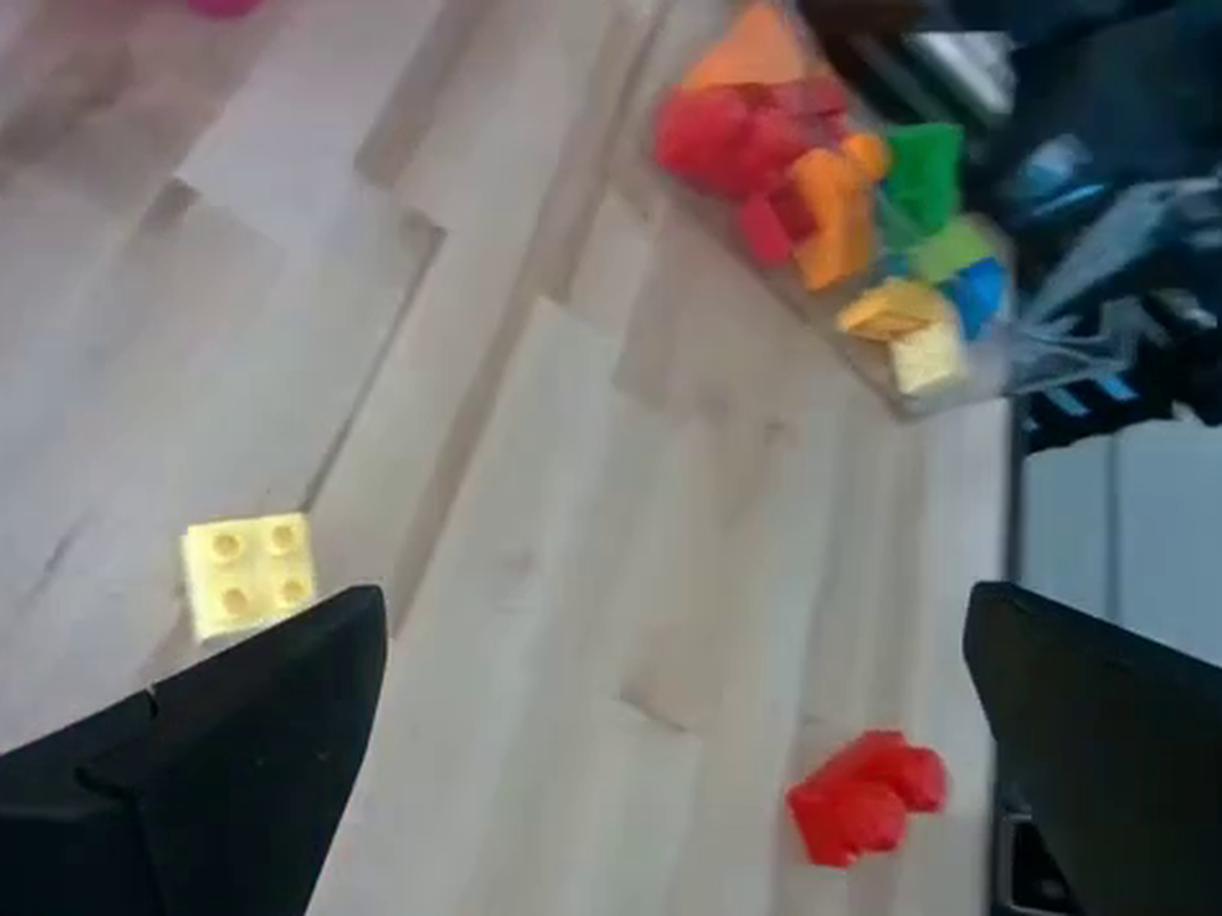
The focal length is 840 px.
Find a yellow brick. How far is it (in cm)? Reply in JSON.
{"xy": [250, 572], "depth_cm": 23.6}
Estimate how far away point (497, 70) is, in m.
0.366
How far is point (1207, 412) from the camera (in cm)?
69.3
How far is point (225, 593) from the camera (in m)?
0.229
